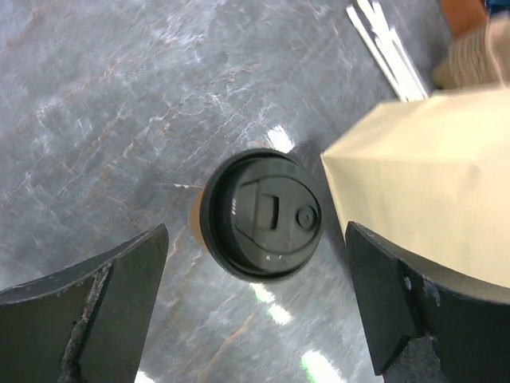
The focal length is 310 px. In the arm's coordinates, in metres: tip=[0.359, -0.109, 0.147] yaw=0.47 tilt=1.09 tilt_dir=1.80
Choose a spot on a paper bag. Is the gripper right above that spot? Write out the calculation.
Paper bag: at (418, 173)
Going straight down, the gripper lands at: (232, 233)
Gap right in the image ≈ 0.121 m
Gap up in the image ≈ 0.039 m
Image right, in the arm's axes = (cos(yaw), sin(yaw)) = (cos(0.47), sin(0.47)) = (0.892, 0.453)
Image up, in the arm's axes = (-sin(yaw), cos(yaw)) = (-0.453, 0.892)
Move = gap right * image right + gap up * image up = 0.121 * (0.892, 0.453) + 0.039 * (-0.453, 0.892) = (0.090, 0.090) m
Target = tip + move = (0.359, -0.109) + (0.090, 0.090) = (0.449, -0.019) m
Length of the move = sqrt(0.090^2 + 0.090^2) = 0.127 m
Lined up (within 0.02 m)? 0.127 >= 0.02, so no
